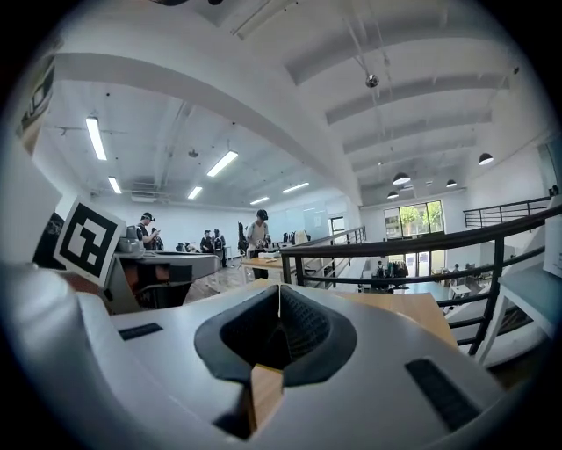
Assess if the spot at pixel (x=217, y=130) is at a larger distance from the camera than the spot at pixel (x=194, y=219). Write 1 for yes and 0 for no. 0
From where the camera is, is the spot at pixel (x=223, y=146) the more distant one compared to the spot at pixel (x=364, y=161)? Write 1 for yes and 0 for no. 0
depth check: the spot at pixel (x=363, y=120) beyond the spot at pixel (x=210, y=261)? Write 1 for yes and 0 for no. 1
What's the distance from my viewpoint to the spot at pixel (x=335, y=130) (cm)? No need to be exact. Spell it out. three hundred sixteen centimetres
